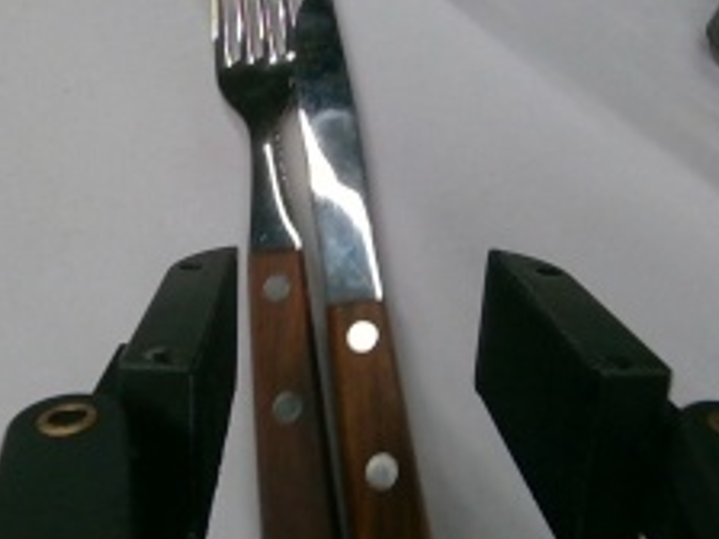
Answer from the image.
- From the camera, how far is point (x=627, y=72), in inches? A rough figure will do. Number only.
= 7
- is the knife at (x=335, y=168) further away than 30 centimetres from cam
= Nope
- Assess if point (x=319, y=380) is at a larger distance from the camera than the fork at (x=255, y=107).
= Nope
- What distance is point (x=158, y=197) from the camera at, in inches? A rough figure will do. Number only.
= 7
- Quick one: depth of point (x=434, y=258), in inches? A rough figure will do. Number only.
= 6
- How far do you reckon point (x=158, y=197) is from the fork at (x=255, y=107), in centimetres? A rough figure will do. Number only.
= 4
